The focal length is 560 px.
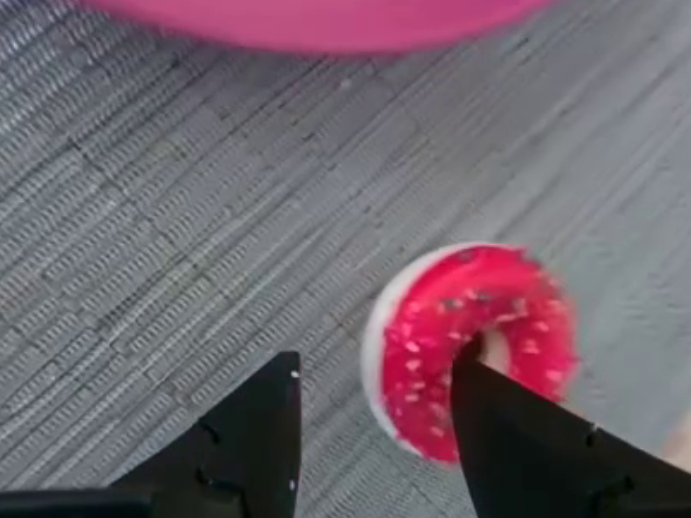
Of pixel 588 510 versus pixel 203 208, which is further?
pixel 203 208

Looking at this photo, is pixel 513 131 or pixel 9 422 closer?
pixel 9 422

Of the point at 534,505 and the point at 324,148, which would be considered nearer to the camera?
the point at 534,505

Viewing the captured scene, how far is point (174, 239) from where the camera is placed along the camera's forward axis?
0.13m

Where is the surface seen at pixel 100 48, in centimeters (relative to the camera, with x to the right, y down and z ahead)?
(-5.0, -4.3, 11.4)

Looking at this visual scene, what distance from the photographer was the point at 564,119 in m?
0.18

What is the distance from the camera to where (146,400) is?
13.2cm

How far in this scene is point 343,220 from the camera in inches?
5.91

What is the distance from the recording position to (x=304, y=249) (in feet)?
0.48

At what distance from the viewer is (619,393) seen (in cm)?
20.9

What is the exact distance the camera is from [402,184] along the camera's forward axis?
0.16m

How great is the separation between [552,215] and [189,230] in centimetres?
11.8

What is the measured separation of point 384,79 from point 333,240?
0.04 meters

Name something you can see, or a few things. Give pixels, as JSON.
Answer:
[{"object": "small red sprinkled donut", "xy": [465, 335]}]

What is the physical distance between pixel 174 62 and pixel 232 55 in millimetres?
14

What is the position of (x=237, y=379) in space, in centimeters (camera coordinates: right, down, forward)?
(-2.8, 3.1, 14.3)

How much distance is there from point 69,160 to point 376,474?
0.12 metres

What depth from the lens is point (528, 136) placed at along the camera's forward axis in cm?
17.6
